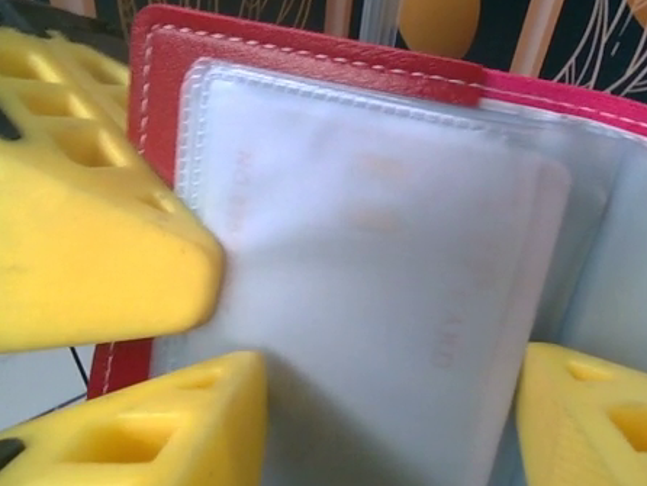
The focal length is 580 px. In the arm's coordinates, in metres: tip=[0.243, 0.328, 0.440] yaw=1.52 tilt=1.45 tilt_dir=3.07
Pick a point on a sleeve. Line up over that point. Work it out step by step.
Sleeve: pixel (348, 234)
Going straight down, the gripper lands at: (389, 378)
Offset right in the picture ≈ -0.010 m
Offset up in the picture ≈ 0.004 m
Picture right, in the arm's axes = (cos(yaw), sin(yaw)) = (cos(1.52), sin(1.52)) = (0.051, 0.999)
Picture up, in the arm's axes = (-sin(yaw), cos(yaw)) = (-0.999, 0.051)
Move = offset right × picture right + offset up × picture up = -0.010 × (0.051, 0.999) + 0.004 × (-0.999, 0.051) = (-0.005, -0.010) m
Target = tip + move = (0.243, 0.328) + (-0.005, -0.010) = (0.238, 0.318) m
Length of the move = √((-0.005)² + (-0.010)²) = 0.011 m
Lined up before moving (within 0.02 m)? 0.011 < 0.02, so yes
